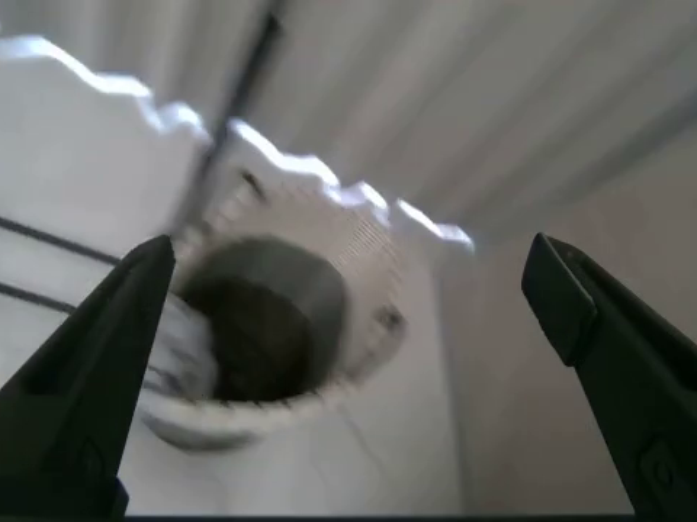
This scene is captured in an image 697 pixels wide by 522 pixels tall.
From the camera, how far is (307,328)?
1.061m

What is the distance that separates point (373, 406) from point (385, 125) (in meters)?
0.786

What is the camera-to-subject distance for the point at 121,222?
1111 mm

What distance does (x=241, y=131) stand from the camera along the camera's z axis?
142.7cm

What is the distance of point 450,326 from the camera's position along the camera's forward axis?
1506mm

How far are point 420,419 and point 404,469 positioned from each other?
151 mm

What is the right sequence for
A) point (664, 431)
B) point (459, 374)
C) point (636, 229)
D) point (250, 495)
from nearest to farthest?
point (664, 431) < point (250, 495) < point (636, 229) < point (459, 374)

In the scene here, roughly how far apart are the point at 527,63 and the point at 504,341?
0.731 meters

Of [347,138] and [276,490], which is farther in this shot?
[347,138]

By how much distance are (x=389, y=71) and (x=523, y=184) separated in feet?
1.967

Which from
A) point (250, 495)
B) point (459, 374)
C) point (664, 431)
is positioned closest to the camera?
point (664, 431)

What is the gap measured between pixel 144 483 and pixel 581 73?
137.6 centimetres

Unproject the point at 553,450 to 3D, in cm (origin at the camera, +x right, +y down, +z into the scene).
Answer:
(47.3, 43.9, 110.9)

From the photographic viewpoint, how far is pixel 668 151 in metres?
1.182

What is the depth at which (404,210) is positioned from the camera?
65.34 inches

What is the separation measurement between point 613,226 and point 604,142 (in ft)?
1.045

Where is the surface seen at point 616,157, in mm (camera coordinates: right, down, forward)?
(789, -308, 1432)

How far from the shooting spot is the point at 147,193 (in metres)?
1.190

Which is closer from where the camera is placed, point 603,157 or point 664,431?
point 664,431

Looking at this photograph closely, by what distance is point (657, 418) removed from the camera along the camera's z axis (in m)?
0.134

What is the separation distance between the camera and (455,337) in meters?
1.479

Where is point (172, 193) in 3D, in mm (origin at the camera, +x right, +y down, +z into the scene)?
(-479, -183, 1232)

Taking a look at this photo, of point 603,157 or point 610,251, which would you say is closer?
point 610,251
